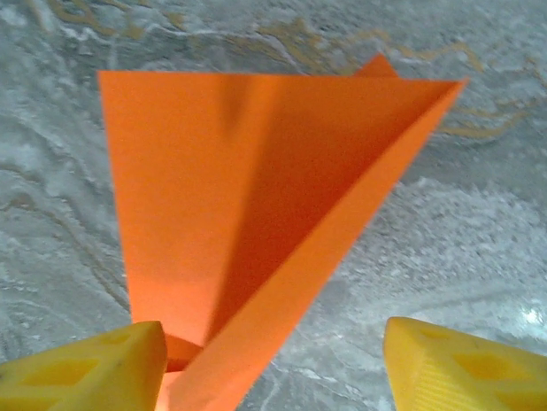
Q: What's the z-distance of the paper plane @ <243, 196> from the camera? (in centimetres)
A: 11.8 cm
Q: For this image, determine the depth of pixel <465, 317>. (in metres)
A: 0.123 m
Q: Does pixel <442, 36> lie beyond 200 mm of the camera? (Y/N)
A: N
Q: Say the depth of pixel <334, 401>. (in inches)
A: 5.4 in
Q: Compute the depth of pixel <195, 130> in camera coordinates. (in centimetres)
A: 11.3 cm
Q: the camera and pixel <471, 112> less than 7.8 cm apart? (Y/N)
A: N
